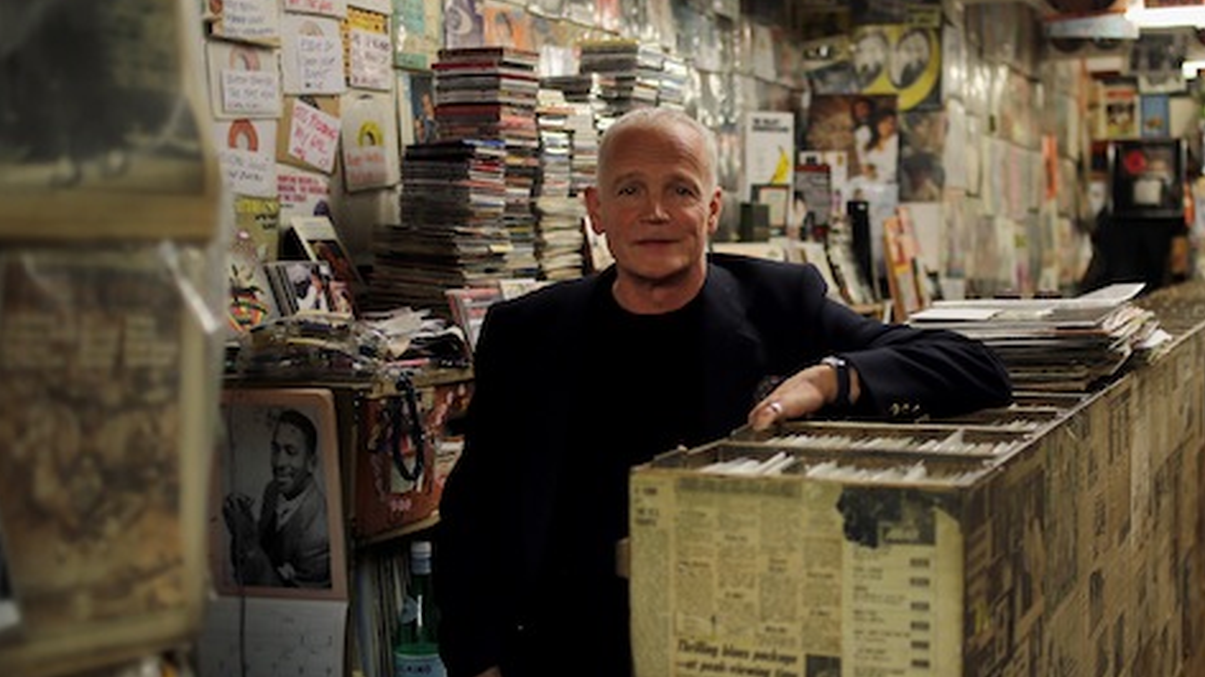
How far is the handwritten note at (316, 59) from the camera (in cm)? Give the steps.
Endpoints: (309, 15), (309, 96)
Physical span ≈ 19.2 cm
Apparent span = 96 - 15 = 81 px
Focal length ≈ 1610 px
Distance = focal length * physical span / apparent span = 1610 * 19.2 / 81 = 381.6 cm
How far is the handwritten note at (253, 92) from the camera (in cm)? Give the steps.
Endpoints: (219, 92), (280, 92)
Physical span ≈ 13.7 cm
Apparent span = 280 - 219 = 61 px
Distance = focal length * physical span / apparent span = 1610 * 13.7 / 61 = 361.6 cm
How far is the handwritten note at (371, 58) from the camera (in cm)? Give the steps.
Endpoints: (367, 30), (367, 90)
Physical span ≈ 15.4 cm
Apparent span = 90 - 30 = 60 px
Distance = focal length * physical span / apparent span = 1610 * 15.4 / 60 = 413.2 cm
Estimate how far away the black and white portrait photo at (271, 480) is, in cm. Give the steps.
Endpoints: (279, 388), (279, 590)
Physical span ≈ 34.7 cm
Apparent span = 590 - 388 = 202 px
Distance = focal length * physical span / apparent span = 1610 * 34.7 / 202 = 276.6 cm
